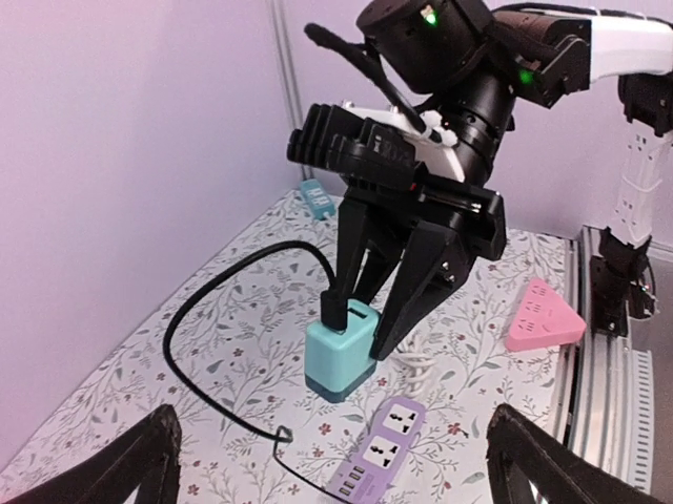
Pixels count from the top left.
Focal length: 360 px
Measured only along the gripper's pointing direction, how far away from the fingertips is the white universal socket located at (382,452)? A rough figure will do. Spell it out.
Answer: seventeen centimetres
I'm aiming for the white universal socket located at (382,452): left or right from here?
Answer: right
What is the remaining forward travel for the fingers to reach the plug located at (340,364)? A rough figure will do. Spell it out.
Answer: seven centimetres
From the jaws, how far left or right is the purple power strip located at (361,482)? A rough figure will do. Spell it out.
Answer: right: three centimetres
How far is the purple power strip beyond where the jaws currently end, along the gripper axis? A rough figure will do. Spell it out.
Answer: fourteen centimetres
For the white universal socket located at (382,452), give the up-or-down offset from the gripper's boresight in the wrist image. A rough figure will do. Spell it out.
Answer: down: twenty-eight centimetres
